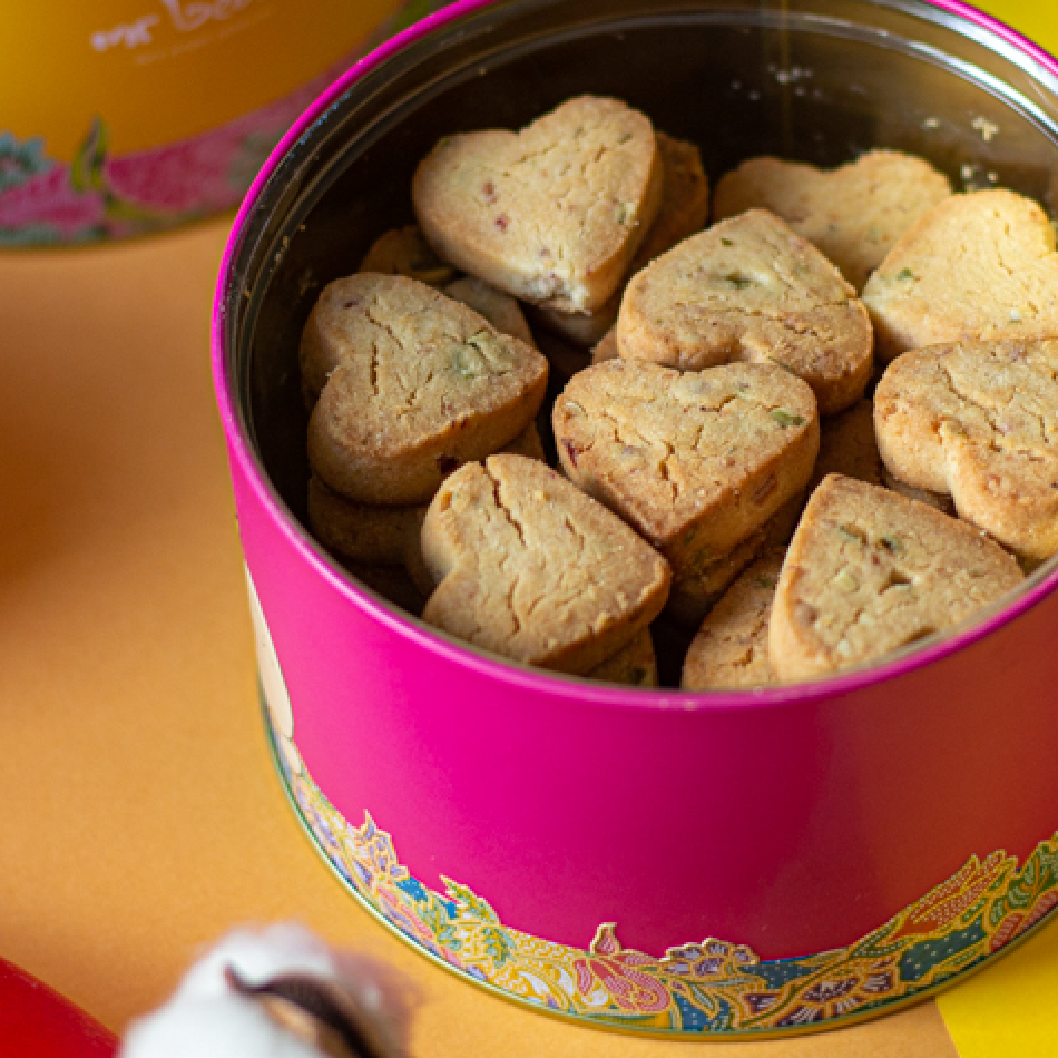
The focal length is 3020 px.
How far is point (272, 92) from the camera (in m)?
0.487
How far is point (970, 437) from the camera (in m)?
0.401
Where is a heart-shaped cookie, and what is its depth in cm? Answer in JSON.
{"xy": [689, 451], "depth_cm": 40.2}
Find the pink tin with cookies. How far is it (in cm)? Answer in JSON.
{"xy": [811, 564], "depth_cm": 38.8}
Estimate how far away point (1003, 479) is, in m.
0.397
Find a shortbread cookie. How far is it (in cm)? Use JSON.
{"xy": [751, 308], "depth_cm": 42.1}
